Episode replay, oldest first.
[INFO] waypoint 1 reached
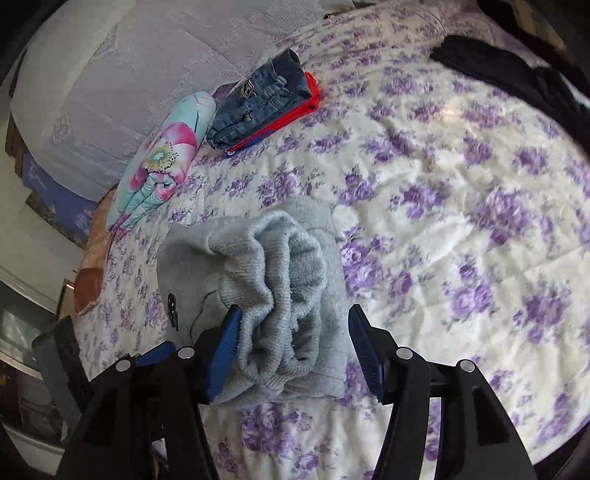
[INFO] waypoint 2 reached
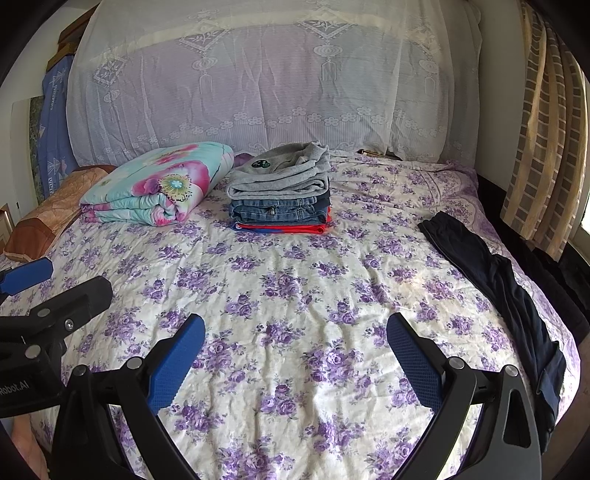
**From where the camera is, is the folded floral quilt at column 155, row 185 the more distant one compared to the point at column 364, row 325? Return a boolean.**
True

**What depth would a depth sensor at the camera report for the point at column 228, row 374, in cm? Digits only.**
24.2

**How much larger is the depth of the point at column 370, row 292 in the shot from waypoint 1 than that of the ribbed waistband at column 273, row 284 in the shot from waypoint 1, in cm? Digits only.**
4.3

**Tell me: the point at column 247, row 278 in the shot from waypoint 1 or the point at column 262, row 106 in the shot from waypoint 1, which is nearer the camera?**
point at column 247, row 278 in the shot from waypoint 1

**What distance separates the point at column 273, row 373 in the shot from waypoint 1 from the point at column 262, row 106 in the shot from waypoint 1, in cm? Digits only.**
40.7

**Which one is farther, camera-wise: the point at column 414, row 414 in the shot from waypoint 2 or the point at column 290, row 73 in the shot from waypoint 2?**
point at column 290, row 73 in the shot from waypoint 2

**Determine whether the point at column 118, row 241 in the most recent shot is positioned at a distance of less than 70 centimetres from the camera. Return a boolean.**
True

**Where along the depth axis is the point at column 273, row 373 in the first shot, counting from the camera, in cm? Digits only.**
12.3

